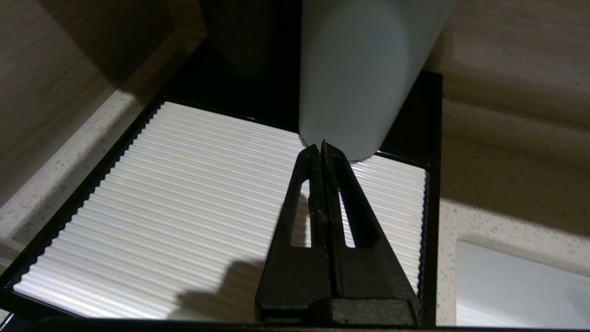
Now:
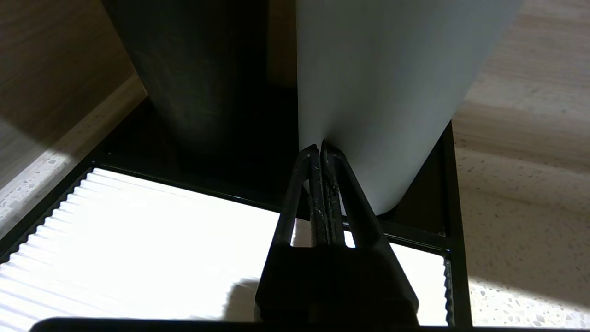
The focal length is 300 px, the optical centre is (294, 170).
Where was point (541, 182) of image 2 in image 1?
[512, 131]
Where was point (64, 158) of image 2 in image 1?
[131, 97]
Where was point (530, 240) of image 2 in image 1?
[497, 175]
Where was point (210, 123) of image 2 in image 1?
[259, 67]
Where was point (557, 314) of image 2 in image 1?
[508, 225]
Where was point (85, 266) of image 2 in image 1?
[173, 166]
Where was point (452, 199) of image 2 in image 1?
[436, 132]
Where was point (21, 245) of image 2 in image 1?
[126, 151]
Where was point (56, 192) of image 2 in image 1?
[141, 117]
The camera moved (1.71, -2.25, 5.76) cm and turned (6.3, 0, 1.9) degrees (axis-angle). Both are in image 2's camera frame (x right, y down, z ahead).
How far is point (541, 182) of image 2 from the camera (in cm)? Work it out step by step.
Same point in image 1: (512, 131)
Lens distortion: small
Corrected for the turn = (512, 131) rotated by (-6.3, 0, -1.9) degrees = (509, 157)
Parallax in x = 509 - 541 = -32 px
Pixels from centre = 509 - 294 = 215 px
Depth = (focal length * move right - pixels from centre * move ahead) / parallax = (300 * 1.71 - 215 * 5.76) / (-32) = (513 - 1238.4) / (-32) = -725.4 / (-32) = 22.7 cm
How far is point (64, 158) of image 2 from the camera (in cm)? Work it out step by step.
Same point in image 1: (131, 97)
Lens distortion: small
Corrected for the turn = (131, 97) rotated by (-6.3, 0, -1.9) degrees = (132, 136)
Parallax in x = 132 - 64 = 68 px
Pixels from centre = 132 - 294 = -162 px
Depth = (focal length * move right - pixels from centre * move ahead) / parallax = (300 * 1.71 - (-162) * 5.76) / 68 = (513 - (-933.12)) / 68 = 1446.12 / 68 = 21.3 cm
